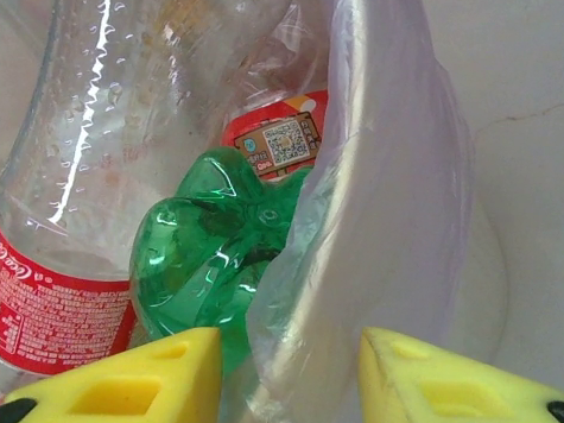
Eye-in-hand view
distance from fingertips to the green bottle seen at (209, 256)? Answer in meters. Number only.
0.030
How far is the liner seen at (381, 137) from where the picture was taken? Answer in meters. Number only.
0.097
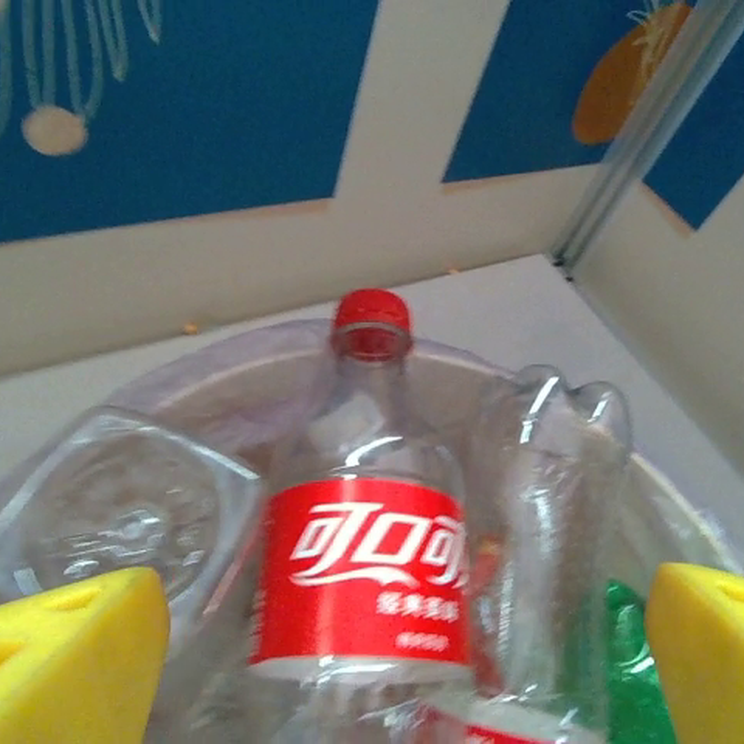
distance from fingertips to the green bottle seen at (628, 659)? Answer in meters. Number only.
0.157
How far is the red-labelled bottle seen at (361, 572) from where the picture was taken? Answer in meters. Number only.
0.156
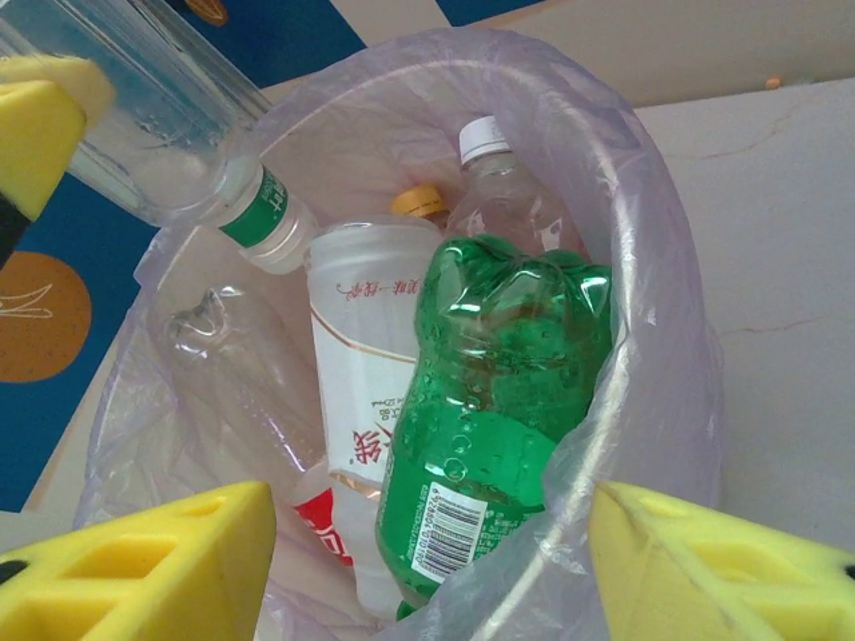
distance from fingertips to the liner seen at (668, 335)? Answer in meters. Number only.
0.068
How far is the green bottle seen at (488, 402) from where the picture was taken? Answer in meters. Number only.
0.143
